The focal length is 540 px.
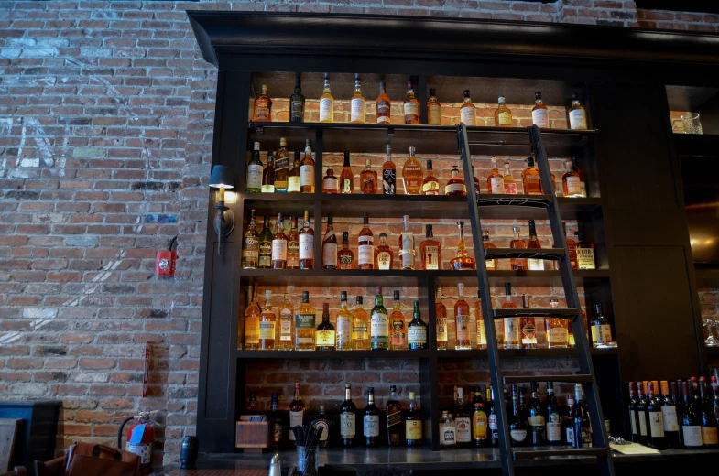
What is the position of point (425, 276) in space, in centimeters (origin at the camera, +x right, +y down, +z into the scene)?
(35, 21, 285)

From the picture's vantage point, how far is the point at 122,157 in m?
3.34

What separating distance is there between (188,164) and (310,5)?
127 cm

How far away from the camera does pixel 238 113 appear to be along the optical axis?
2982 mm

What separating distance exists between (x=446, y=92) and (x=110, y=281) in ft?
7.57

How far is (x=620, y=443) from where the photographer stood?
2.68 meters

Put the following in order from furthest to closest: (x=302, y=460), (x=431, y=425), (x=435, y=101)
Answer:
(x=435, y=101), (x=431, y=425), (x=302, y=460)

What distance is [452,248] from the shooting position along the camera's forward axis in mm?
3246

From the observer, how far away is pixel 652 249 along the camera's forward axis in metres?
3.04

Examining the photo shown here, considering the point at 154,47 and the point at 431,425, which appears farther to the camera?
the point at 154,47

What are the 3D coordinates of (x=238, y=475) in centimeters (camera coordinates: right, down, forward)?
(-49, 97, 221)

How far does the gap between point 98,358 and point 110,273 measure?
49 centimetres

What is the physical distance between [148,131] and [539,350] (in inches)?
104

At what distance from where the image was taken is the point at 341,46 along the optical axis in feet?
9.96

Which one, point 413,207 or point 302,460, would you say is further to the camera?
point 413,207

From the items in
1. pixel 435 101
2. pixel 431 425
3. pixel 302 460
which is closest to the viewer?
pixel 302 460

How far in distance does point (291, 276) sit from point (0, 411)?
5.22ft

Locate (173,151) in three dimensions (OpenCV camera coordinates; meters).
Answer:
(-1.16, -0.54, 3.37)

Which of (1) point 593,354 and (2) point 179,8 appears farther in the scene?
(2) point 179,8

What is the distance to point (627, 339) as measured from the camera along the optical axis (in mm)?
2902

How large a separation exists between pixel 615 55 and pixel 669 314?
152cm

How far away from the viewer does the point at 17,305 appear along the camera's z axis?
10.3 feet

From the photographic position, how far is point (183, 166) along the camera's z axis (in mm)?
3338
